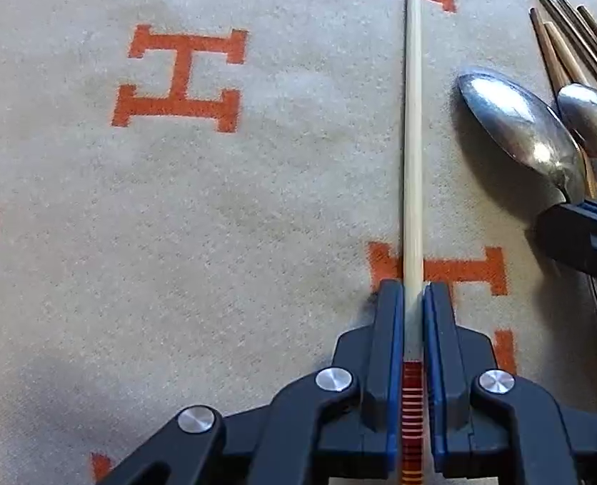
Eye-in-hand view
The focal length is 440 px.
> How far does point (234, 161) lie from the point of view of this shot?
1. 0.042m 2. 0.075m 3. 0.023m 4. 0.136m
4
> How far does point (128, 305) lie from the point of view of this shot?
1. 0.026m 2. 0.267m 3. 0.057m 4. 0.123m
4
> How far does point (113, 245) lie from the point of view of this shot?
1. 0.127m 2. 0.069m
1
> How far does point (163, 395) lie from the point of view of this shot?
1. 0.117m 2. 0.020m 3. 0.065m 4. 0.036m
1
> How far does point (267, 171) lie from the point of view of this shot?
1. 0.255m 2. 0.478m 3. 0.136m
3
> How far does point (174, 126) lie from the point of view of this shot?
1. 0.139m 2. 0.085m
1
